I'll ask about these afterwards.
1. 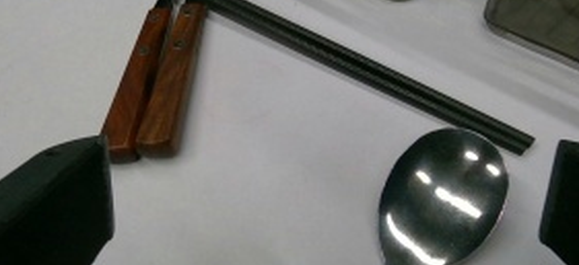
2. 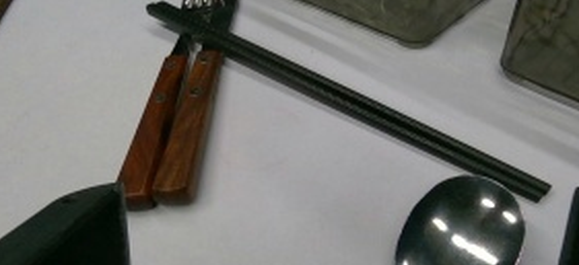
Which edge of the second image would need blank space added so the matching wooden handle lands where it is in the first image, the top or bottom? Bottom.
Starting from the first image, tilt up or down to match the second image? Up.
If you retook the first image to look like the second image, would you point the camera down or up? Up.
